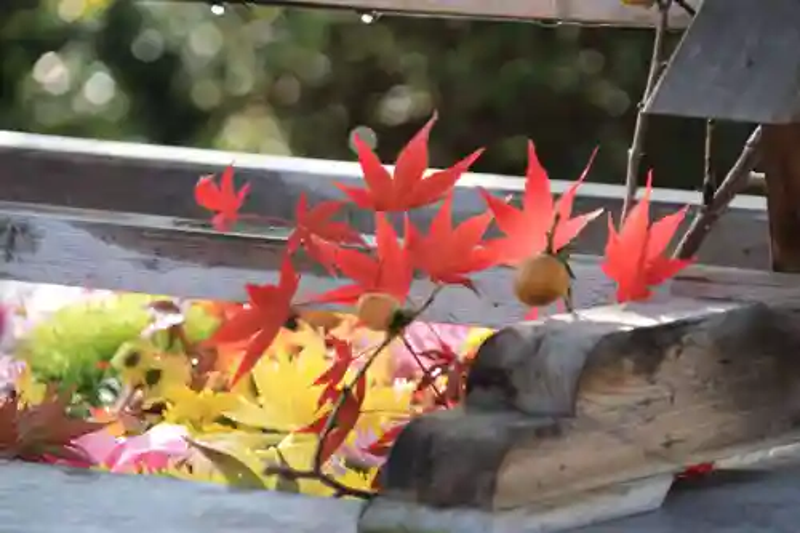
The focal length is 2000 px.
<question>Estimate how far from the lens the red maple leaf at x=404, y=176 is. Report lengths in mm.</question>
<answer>762 millimetres</answer>
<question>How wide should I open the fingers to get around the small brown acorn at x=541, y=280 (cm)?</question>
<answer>1.9 centimetres</answer>
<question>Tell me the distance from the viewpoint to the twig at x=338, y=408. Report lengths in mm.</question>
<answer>704 millimetres</answer>
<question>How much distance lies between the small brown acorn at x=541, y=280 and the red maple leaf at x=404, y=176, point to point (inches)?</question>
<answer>2.7 inches</answer>
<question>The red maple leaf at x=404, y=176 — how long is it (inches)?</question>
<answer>2.2 inches</answer>
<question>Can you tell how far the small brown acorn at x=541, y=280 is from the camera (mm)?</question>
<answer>734 millimetres</answer>
